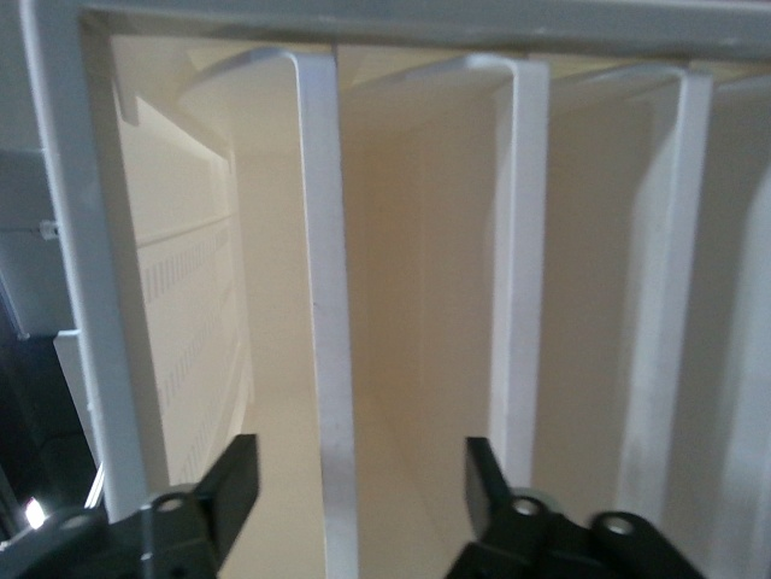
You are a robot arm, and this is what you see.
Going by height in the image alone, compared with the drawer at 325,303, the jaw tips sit lower.
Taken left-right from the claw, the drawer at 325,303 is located 0.3 in left.
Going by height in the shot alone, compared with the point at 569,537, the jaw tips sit higher.
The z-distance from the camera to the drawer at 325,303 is 5.5 in.
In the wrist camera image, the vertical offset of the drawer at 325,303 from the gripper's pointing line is 2.4 in up.
